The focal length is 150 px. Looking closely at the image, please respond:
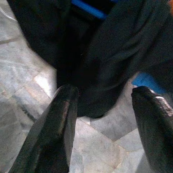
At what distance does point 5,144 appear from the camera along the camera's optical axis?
2.237ft

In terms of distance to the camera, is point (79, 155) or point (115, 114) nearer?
point (79, 155)

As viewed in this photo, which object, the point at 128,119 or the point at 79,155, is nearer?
the point at 79,155

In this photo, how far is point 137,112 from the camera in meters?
0.094

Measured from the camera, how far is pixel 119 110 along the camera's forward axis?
957 mm

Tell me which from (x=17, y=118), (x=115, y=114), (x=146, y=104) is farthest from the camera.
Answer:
(x=115, y=114)

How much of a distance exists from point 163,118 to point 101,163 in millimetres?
819

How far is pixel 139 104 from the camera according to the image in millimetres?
85

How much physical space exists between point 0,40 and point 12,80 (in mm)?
275

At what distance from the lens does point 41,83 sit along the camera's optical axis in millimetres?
841

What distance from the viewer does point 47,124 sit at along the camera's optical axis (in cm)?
6.1

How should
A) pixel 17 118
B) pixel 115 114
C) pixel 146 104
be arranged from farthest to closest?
pixel 115 114, pixel 17 118, pixel 146 104

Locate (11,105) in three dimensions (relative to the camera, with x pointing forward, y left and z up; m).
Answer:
(0.744, 0.372, -0.096)

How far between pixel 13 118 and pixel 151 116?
772 mm

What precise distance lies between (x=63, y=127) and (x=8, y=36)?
100.9cm

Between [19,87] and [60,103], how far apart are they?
79.9 cm

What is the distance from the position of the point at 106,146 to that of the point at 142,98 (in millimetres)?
821

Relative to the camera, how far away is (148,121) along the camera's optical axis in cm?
7.4

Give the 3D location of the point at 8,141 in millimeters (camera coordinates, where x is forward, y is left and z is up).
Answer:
(688, 355, -254)

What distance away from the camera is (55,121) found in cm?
6.1

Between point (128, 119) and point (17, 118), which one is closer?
point (17, 118)

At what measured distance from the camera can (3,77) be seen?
2.579ft

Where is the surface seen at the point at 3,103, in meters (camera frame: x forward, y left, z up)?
(0.738, 0.406, -0.081)
